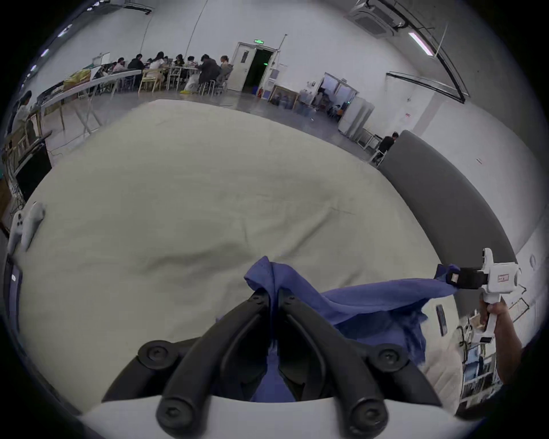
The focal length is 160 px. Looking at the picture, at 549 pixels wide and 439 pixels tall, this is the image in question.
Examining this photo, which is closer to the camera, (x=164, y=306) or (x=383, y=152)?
(x=164, y=306)

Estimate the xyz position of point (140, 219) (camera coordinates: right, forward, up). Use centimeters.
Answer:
(-26.3, 24.8, 0.1)

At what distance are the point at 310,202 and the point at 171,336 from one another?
0.461 meters

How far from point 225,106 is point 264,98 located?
3250mm

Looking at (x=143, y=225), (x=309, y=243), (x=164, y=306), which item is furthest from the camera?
(x=309, y=243)

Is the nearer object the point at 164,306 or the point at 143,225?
the point at 164,306

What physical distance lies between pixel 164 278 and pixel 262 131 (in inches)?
31.96

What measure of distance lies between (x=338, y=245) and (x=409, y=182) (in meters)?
1.131

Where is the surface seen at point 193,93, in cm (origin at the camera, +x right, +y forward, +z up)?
(-218.9, 313.2, 343.6)

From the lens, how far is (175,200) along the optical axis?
310 mm

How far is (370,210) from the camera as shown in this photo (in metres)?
0.617

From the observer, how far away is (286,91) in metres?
4.800

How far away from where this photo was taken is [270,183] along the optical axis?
47.3cm

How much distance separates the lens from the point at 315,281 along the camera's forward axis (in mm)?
305

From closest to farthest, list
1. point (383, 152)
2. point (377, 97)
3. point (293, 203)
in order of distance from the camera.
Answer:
point (293, 203) → point (383, 152) → point (377, 97)

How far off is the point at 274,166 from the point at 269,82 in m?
6.508

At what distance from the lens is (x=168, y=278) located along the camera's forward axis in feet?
0.691

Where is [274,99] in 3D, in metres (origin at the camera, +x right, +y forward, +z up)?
(0.012, 4.975, 4.510)

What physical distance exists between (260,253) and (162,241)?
18.5 cm

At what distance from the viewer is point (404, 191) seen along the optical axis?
3.340 ft

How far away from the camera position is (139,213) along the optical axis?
0.255 meters

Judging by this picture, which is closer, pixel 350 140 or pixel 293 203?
pixel 293 203

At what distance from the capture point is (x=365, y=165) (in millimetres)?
1158
